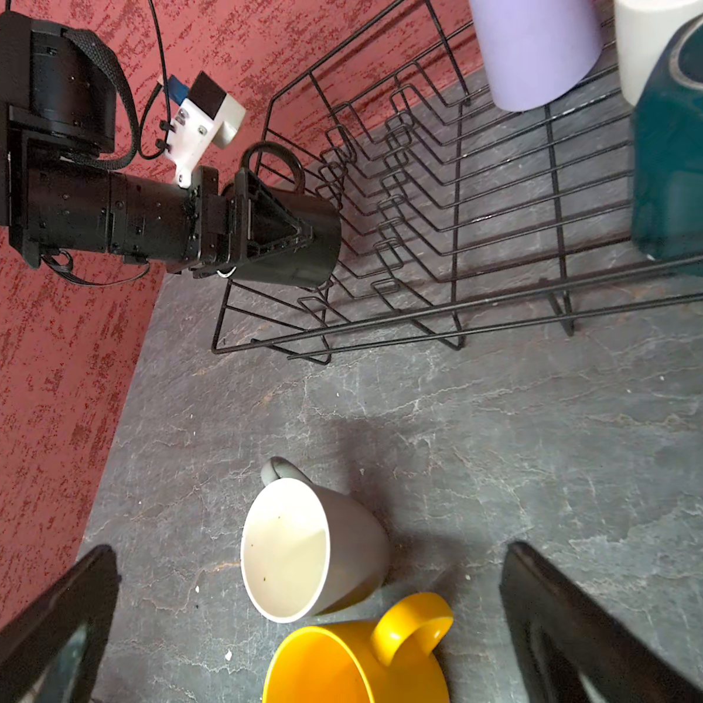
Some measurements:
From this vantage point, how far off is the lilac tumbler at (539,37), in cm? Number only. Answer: 30.7
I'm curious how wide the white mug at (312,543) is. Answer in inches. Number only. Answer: 3.9
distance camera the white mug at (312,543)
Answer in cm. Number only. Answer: 32.2
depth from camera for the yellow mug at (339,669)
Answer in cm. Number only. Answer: 27.4
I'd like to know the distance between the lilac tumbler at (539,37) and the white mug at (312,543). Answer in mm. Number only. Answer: 415
